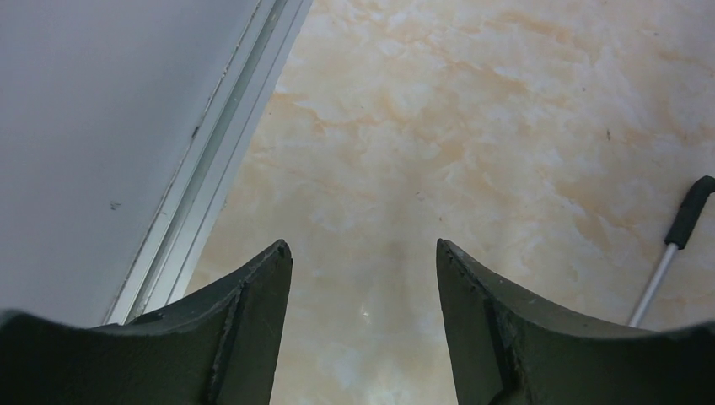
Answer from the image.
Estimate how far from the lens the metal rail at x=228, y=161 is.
Approximately 0.215 meters
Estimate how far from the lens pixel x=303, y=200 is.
Approximately 0.211 meters
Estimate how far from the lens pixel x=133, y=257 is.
Approximately 0.240 meters
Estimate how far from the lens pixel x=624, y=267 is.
Approximately 0.220 meters
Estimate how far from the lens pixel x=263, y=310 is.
Approximately 0.107 meters
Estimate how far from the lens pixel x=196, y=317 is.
Approximately 0.073 meters
